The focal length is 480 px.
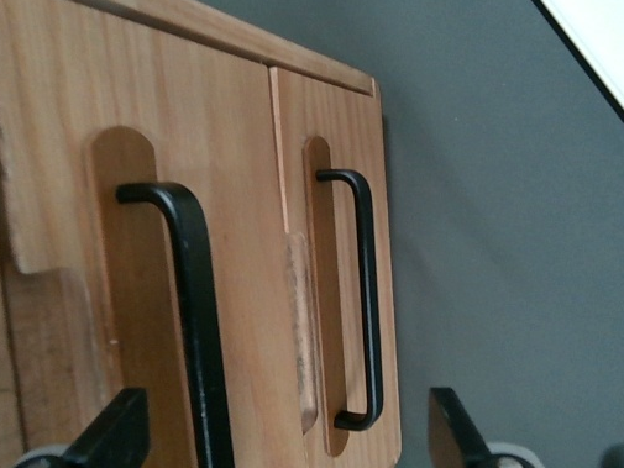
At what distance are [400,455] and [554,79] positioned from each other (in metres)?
0.342

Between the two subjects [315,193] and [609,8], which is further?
[609,8]

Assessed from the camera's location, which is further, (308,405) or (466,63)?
(466,63)

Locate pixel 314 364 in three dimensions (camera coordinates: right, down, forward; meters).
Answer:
(0.001, 0.077, 0.282)

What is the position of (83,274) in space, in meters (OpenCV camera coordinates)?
(-0.072, 0.013, 0.150)

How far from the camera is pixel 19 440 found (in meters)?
0.130

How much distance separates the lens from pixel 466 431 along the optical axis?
4.46 inches

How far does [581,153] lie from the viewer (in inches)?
13.11

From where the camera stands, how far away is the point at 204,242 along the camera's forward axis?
0.507ft

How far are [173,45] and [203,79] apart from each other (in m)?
0.020

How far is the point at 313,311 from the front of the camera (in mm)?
283

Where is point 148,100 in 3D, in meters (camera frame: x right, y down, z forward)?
(-0.061, -0.050, 0.178)

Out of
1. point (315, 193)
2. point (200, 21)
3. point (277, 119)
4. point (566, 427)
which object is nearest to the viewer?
point (200, 21)

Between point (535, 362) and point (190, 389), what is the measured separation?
30.8 cm

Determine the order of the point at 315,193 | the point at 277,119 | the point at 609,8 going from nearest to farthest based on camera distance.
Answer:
1. the point at 277,119
2. the point at 315,193
3. the point at 609,8

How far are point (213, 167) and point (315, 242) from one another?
0.315 ft

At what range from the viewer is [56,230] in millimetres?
143

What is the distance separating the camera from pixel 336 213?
0.316 m

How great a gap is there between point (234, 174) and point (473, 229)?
227 mm

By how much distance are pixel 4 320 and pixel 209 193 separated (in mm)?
96

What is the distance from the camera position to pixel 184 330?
0.492ft

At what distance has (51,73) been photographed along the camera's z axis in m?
0.144
